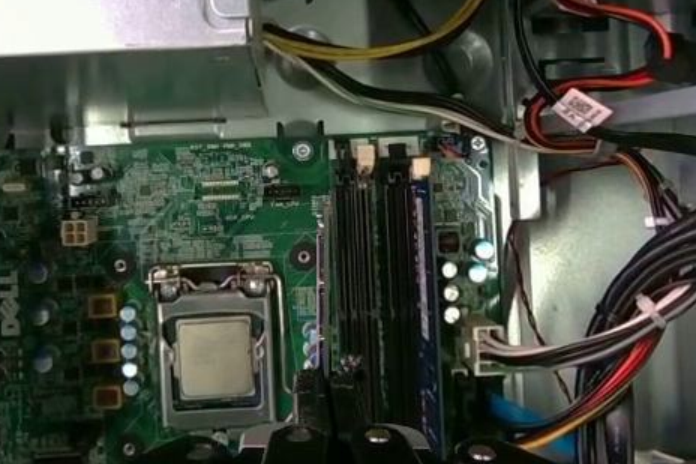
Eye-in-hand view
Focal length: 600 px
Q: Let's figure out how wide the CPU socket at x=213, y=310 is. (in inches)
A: 1.8 in
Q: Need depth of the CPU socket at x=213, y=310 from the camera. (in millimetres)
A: 238 mm
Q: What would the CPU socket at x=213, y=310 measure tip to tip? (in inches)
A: 2.6 in
